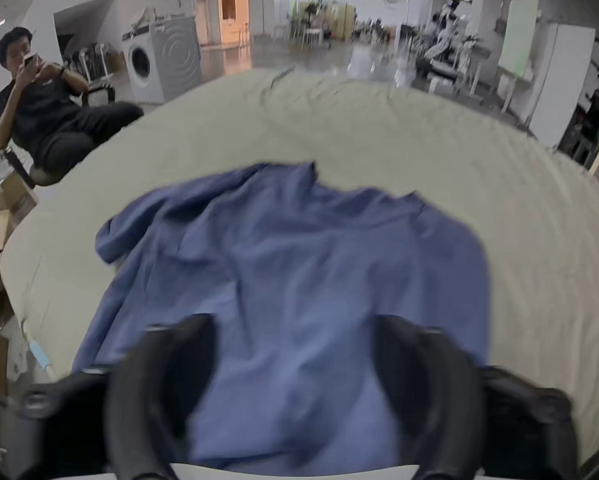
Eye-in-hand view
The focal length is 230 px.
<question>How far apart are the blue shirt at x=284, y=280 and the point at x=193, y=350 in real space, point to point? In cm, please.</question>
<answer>15.5 centimeters.</answer>
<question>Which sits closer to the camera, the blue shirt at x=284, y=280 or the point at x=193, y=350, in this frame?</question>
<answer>The point at x=193, y=350.</answer>
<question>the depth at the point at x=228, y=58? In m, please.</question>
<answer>3.506 meters.</answer>
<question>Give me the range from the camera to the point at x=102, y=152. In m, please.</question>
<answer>0.417 meters.</answer>
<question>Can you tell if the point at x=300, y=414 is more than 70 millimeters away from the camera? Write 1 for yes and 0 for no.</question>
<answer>1</answer>
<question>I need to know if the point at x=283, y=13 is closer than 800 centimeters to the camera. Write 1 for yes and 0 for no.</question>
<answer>1</answer>
